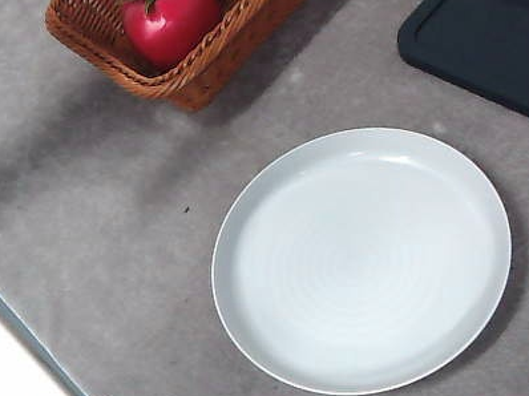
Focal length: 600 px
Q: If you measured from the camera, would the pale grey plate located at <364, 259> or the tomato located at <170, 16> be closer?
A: the pale grey plate
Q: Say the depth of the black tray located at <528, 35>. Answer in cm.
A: 40.6 cm
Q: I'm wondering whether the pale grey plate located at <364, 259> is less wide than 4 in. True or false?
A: false
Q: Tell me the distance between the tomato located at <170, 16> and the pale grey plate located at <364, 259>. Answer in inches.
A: 9.3 in
